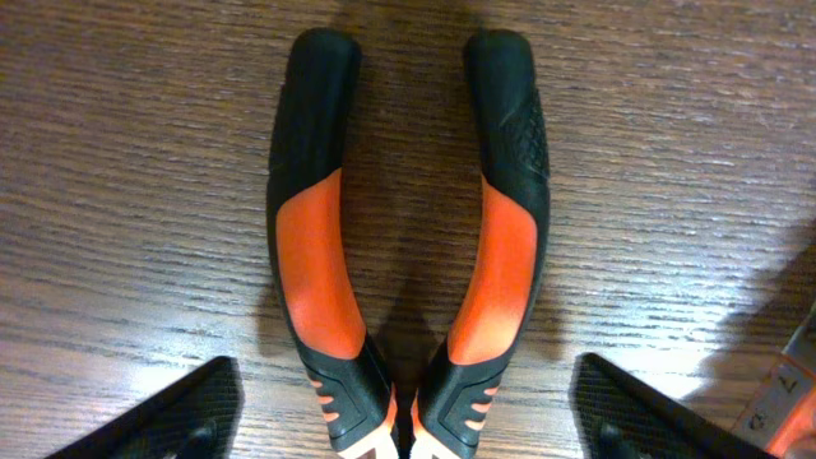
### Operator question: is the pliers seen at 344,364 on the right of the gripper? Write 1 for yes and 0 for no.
0

